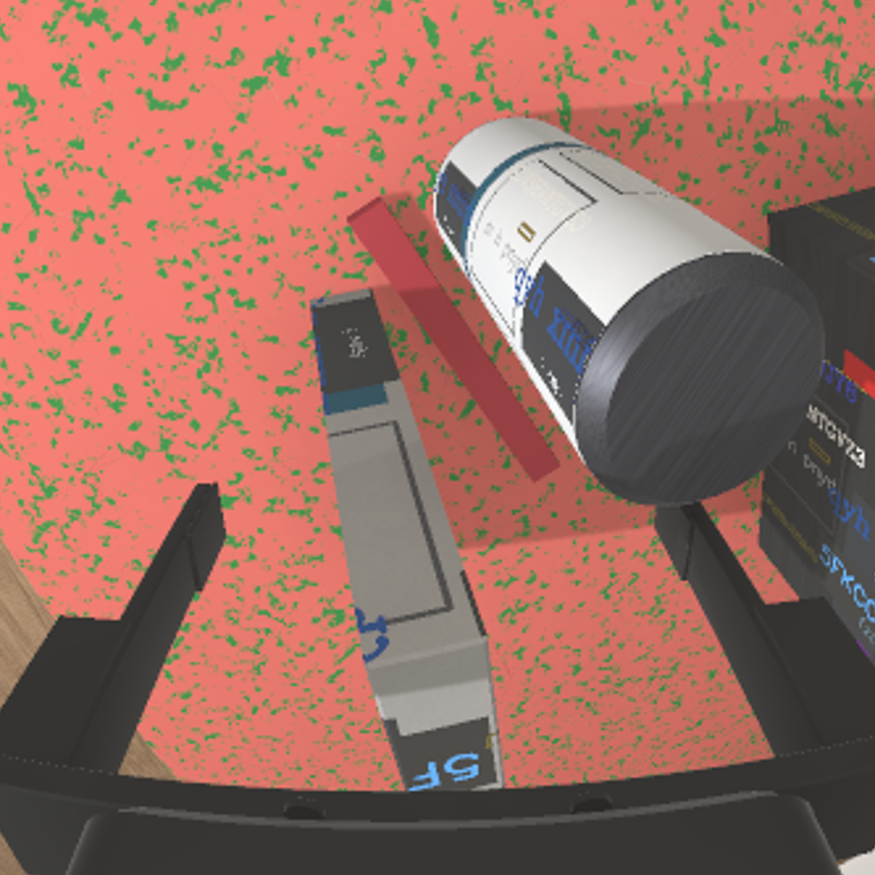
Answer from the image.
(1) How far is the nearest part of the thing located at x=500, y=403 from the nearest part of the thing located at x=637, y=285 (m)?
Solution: 0.01 m.
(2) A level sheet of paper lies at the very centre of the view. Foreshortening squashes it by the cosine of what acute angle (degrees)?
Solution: 36°.
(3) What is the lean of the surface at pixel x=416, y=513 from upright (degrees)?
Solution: 0°.
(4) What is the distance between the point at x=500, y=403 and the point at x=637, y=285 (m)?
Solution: 0.16 m.
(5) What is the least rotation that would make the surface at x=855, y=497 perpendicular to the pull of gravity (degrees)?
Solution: 90°.
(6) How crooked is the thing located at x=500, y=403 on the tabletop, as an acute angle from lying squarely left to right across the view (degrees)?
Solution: 59°.
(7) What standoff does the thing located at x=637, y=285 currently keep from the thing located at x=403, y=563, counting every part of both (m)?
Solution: 0.03 m.
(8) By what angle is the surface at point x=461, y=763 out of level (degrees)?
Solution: 0°.
